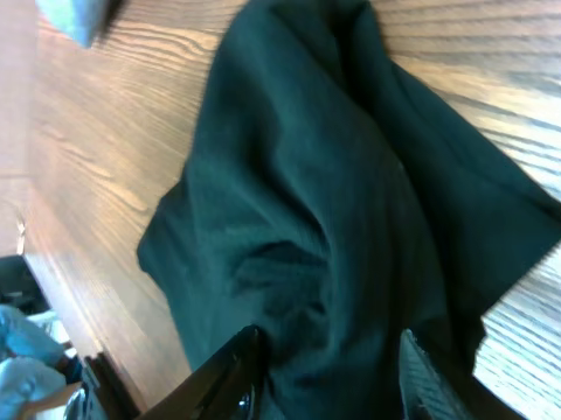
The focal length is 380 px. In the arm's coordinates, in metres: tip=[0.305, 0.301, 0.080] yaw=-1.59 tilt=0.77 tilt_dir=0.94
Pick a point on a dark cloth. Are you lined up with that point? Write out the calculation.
Dark cloth: pixel (351, 225)
Where the gripper would land if it went straight down: (440, 294)
Offset right in the picture ≈ -0.021 m
Offset up in the picture ≈ 0.028 m
Picture right, in the arm's axes = (cos(yaw), sin(yaw)) = (cos(-1.59), sin(-1.59)) = (-0.019, -1.000)
Picture up, in the arm's axes = (-sin(yaw), cos(yaw)) = (1.000, -0.019)
Move = offset right × picture right + offset up × picture up = -0.021 × (-0.019, -1.000) + 0.028 × (1.000, -0.019) = (0.028, 0.020) m
New position = tip + move = (0.305, 0.301) + (0.028, 0.020) = (0.333, 0.321) m
Length of the move = √(0.028² + 0.020²) = 0.034 m
Lined up (within 0.02 m)? 0.034 ≥ 0.02, so no
